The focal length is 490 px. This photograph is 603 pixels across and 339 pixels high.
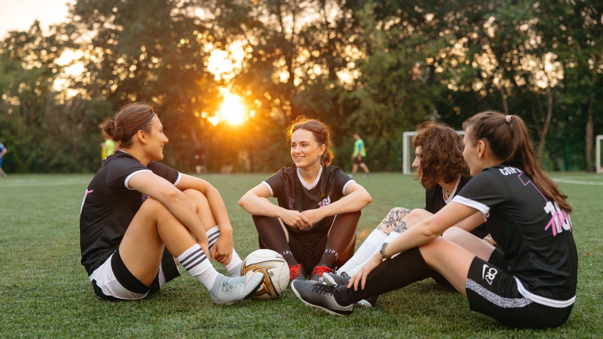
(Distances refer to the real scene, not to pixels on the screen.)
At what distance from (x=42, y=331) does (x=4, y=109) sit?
35950 mm

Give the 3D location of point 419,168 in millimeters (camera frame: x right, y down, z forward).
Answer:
(792, -7, 3311)

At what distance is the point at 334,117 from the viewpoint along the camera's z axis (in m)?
30.0

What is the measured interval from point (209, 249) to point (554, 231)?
2196mm

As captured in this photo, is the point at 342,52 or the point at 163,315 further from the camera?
the point at 342,52

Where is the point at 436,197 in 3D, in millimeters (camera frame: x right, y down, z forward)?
(951, 194, 3477)

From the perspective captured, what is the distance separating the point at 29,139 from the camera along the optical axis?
31875 millimetres

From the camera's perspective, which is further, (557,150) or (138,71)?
(138,71)

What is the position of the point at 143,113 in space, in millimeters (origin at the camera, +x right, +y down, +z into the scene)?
(-1001, -355, 3115)

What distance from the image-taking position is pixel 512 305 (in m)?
2.40

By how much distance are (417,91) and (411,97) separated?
48 centimetres

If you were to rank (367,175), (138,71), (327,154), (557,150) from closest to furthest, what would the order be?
(327,154) < (367,175) < (557,150) < (138,71)

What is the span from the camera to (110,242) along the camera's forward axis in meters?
3.08

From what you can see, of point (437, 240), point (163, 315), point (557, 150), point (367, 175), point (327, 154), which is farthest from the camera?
point (557, 150)

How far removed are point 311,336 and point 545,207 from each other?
1.32 m

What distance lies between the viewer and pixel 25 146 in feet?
103

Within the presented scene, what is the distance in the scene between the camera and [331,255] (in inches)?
142

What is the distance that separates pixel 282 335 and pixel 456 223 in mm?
1072

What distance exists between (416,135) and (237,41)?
29.1 m

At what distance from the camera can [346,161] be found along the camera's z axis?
1104 inches

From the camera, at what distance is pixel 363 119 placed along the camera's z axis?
27.9 m

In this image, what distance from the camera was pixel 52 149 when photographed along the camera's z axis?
31.1 meters
